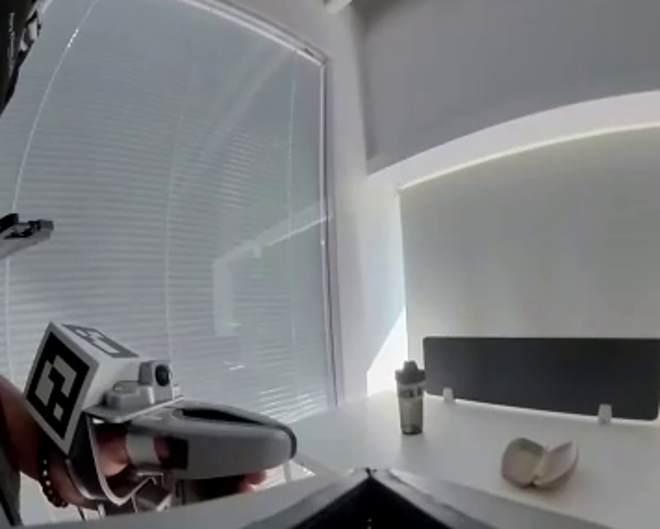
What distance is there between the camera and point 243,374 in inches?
33.55

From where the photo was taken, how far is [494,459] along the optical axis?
46.3 centimetres

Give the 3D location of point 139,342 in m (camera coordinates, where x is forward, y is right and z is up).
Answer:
(0.691, -0.529, -0.189)

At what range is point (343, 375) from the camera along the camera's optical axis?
3.546 ft

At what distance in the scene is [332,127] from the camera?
51.90 inches

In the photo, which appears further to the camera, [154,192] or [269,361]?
[269,361]

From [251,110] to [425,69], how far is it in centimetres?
86.6

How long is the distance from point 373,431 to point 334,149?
117.9 centimetres

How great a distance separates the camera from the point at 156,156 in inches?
32.26

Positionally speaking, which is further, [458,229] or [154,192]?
[458,229]

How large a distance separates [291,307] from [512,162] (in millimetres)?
1075

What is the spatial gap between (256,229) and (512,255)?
97.2cm

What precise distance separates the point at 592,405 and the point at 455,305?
26.44 inches

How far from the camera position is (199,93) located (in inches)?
36.91

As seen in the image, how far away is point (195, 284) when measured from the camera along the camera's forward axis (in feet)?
2.71

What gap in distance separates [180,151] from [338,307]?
792mm

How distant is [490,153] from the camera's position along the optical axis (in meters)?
1.09

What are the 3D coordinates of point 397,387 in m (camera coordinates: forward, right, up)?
(0.712, 0.186, -0.340)

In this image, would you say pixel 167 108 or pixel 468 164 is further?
pixel 468 164

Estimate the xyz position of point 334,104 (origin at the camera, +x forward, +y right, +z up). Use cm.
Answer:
(135.4, 0.6, 79.1)

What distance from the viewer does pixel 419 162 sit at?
1.25 m

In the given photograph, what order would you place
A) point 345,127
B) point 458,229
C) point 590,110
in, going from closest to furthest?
point 590,110 → point 458,229 → point 345,127

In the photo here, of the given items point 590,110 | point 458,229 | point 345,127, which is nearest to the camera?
point 590,110
